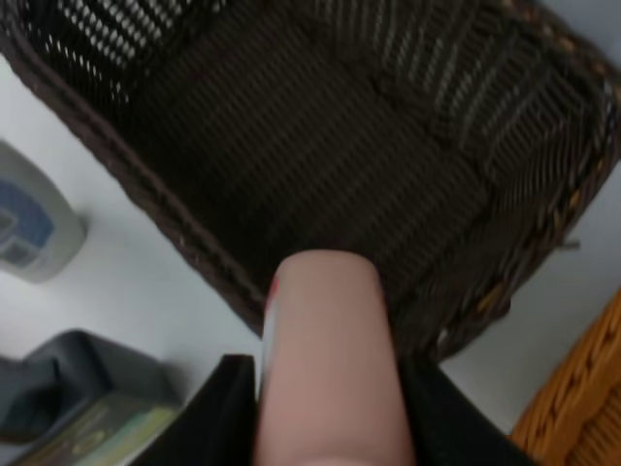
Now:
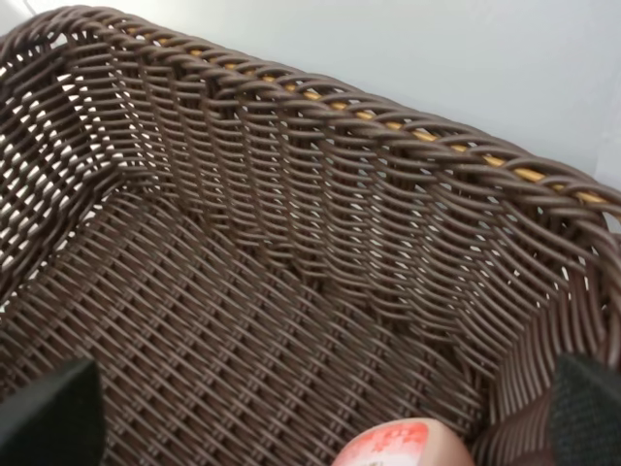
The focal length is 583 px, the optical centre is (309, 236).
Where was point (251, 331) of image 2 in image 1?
[338, 126]
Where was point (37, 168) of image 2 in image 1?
out of view
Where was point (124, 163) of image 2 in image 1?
out of view
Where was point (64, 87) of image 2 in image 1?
out of view
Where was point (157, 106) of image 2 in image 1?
out of view
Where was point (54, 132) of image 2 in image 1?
out of view
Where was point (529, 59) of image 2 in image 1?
out of view
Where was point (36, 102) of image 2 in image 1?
out of view
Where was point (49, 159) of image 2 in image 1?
out of view
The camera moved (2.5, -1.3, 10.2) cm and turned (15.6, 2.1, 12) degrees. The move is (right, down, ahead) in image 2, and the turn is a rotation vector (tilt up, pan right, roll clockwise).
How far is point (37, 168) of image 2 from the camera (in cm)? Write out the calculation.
In image 1: out of view, so can't triangulate
Depth by eye: about 29.2 cm
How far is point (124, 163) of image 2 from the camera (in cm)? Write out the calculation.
In image 1: out of view, so can't triangulate
Depth by eye: about 31.4 cm
